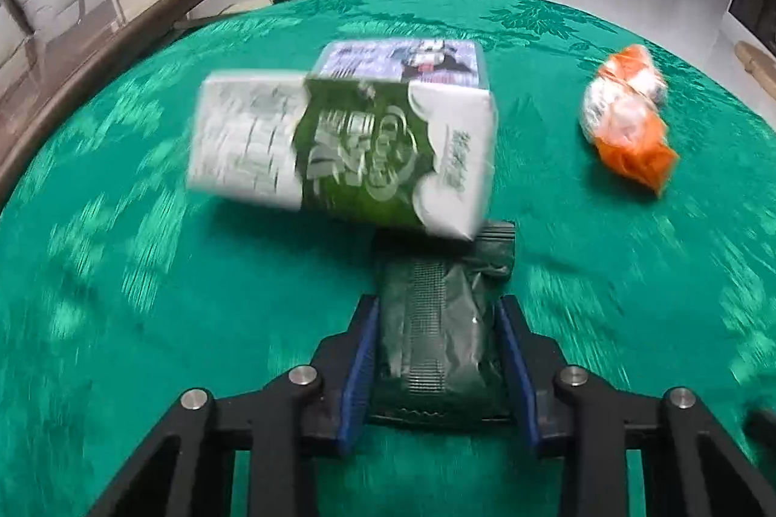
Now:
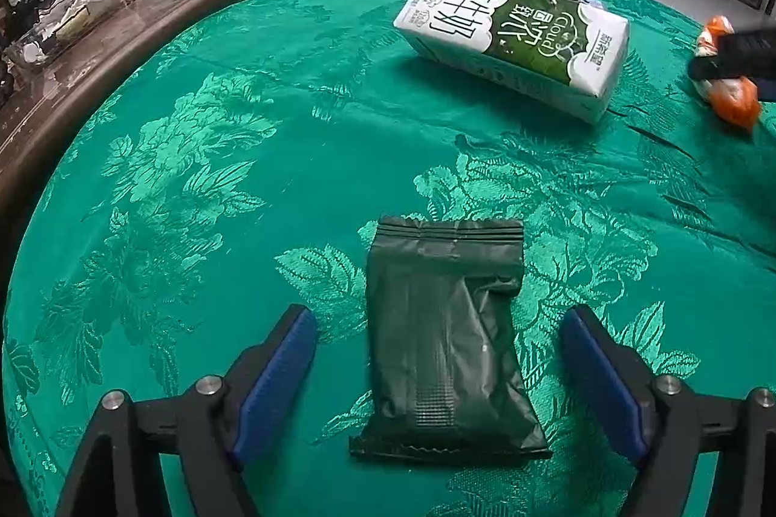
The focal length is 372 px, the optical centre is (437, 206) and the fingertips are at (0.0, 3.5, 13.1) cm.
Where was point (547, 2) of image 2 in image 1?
[361, 98]
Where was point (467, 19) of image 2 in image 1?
[263, 159]
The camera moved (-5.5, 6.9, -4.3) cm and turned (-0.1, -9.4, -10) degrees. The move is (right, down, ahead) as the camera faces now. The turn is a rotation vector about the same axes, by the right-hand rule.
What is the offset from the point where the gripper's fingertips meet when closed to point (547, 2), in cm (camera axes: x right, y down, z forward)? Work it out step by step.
In image 1: (361, 98)
Lens distortion: too large to triangulate
Depth by eye ≈ 15.9 cm
Right of the camera ≈ 5.5 cm
Down from the camera ≈ -10.1 cm
From the fingertips = (right, down, depth) - fingertips = (5.5, -10.1, 15.9) - (0.0, 3.5, 13.1) = (5.5, -13.6, 2.8) cm
Between the fingers? no
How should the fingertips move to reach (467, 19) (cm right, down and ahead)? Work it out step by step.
In image 1: (263, 159)
Lens distortion: too large to triangulate
Depth by eye ≈ 17.5 cm
Right of the camera ≈ 1.5 cm
Down from the camera ≈ -9.7 cm
From the fingertips = (right, down, depth) - fingertips = (1.5, -9.7, 17.5) - (0.0, 3.5, 13.1) = (1.5, -13.2, 4.4) cm
Between the fingers? no
